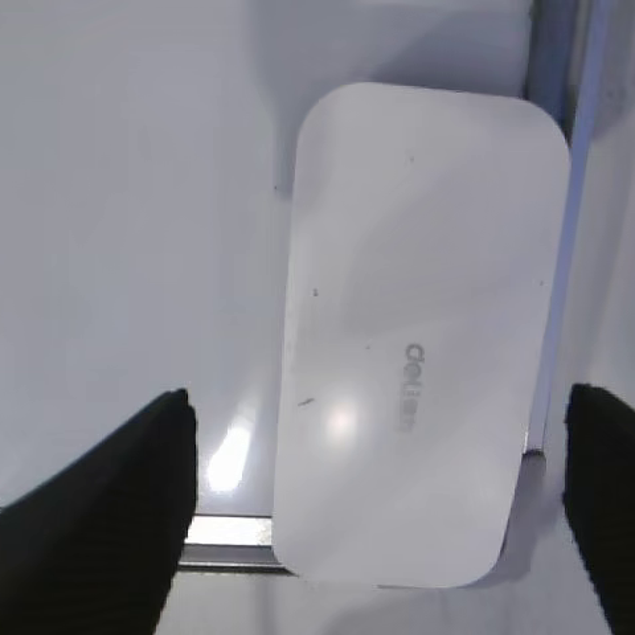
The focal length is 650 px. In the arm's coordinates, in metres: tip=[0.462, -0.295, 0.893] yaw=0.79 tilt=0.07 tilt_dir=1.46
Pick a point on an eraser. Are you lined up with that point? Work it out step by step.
Eraser: pixel (414, 331)
Spot straight below the gripper: (367, 339)
Gap right in the image ≈ 0.011 m
Gap up in the image ≈ 0.002 m
Image right, in the arm's axes = (cos(yaw), sin(yaw)) = (cos(0.79), sin(0.79)) = (0.704, 0.710)
Image up, in the arm's axes = (-sin(yaw), cos(yaw)) = (-0.710, 0.704)
Move = gap right · image right + gap up · image up = 0.011 · (0.704, 0.710) + 0.002 · (-0.710, 0.704) = (0.006, 0.009) m
New position = tip + move = (0.462, -0.295) + (0.006, 0.009) = (0.468, -0.286) m
Length of the move = √(0.006² + 0.009²) = 0.011 m
Lined up (within 0.02 m)? 0.011 < 0.02, so yes
